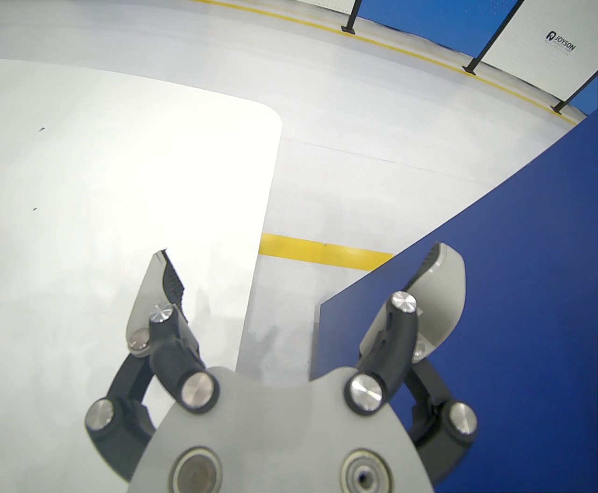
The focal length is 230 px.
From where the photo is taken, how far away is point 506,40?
2004 millimetres

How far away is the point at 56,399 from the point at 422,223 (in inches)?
52.81

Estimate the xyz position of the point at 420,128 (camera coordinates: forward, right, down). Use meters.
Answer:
(1.574, 0.940, -0.783)

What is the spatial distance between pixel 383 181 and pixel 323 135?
452mm

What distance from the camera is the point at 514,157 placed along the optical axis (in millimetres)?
1675

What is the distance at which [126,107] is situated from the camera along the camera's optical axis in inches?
11.76

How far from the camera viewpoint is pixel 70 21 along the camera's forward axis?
1.456m

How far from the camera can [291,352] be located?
793 mm

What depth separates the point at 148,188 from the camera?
24.6 centimetres

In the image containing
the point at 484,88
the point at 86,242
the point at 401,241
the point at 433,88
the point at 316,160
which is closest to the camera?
the point at 86,242

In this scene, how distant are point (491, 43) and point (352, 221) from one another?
2.781 metres

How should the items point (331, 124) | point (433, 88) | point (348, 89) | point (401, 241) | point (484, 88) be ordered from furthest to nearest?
point (484, 88) → point (433, 88) → point (348, 89) → point (331, 124) → point (401, 241)

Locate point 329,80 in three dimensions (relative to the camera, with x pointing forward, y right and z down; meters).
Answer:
(1.638, 0.285, -1.168)

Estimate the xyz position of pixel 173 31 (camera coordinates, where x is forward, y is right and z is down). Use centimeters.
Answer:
(157.4, -87.1, -152.5)

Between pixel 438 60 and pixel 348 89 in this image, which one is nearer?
pixel 348 89

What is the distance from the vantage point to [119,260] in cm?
20.5

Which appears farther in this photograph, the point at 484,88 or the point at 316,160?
the point at 484,88

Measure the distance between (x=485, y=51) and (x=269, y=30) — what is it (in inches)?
89.17

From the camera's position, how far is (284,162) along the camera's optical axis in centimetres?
118.0

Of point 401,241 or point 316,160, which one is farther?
point 316,160

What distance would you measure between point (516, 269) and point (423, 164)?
4.781 feet

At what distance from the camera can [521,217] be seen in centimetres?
18.6

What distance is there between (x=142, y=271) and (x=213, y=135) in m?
0.199
